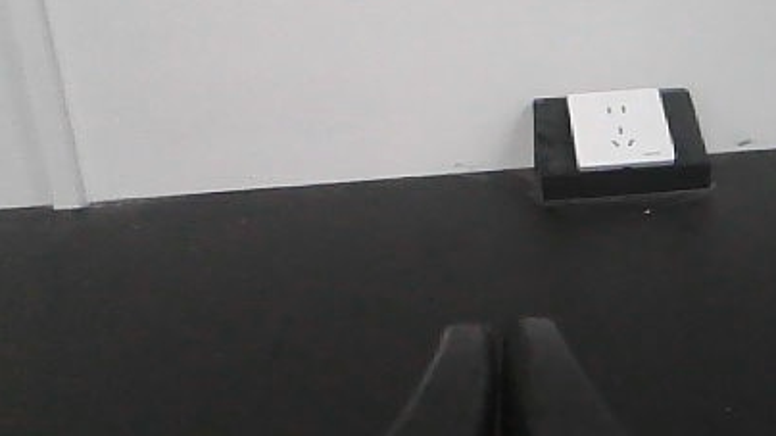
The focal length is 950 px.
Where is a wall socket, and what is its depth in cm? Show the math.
Pixel: (619, 127)
Edge pixels: (573, 133), (667, 125)
Apparent size = √((667 - 573)² + (133 - 125)²) = 94 px
Real size ≈ 8.3 cm
Depth = focal length × real size / apparent size = 950 × 8.3 / 94 = 83.9 cm
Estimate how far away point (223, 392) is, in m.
0.548
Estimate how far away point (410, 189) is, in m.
0.855
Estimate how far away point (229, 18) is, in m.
0.835
